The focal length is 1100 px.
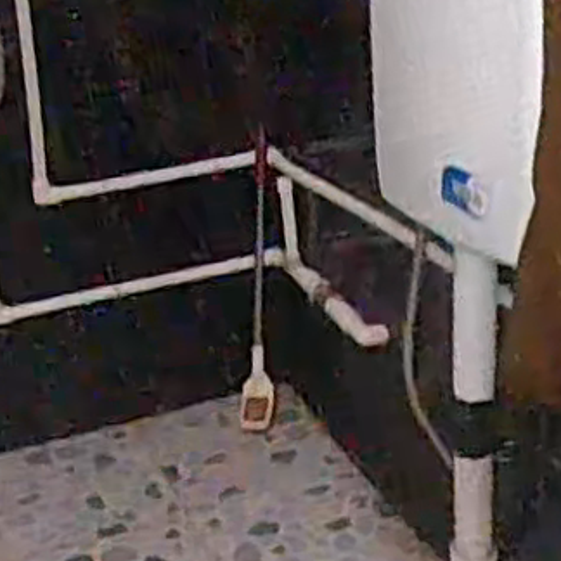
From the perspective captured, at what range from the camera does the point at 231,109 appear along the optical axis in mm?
1722

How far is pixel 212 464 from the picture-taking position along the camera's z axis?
1761 mm

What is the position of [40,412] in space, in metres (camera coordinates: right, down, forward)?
(-0.393, 0.217, 1.772)

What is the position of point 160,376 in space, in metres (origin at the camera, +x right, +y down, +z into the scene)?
(-0.203, 0.162, 1.835)

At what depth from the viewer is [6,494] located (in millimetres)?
1663

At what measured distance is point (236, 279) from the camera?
1.827 m

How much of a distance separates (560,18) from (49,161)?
3.086ft

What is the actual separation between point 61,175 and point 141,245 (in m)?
0.183

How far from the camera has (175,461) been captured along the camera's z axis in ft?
5.773

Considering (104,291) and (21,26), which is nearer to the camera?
(21,26)

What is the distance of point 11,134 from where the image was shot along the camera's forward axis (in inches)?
62.85

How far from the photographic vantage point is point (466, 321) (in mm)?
1235

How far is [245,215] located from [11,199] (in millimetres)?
381

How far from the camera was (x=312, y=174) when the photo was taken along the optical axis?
1.748 metres

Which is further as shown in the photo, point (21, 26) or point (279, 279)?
point (279, 279)

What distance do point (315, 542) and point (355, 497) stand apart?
0.115m

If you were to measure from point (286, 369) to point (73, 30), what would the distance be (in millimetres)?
649

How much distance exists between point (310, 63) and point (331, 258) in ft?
1.009

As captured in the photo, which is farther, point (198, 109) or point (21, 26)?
point (198, 109)

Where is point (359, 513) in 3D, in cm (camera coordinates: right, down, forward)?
(11.8, 35.3, 166.9)

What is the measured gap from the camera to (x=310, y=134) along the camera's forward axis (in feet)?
5.751
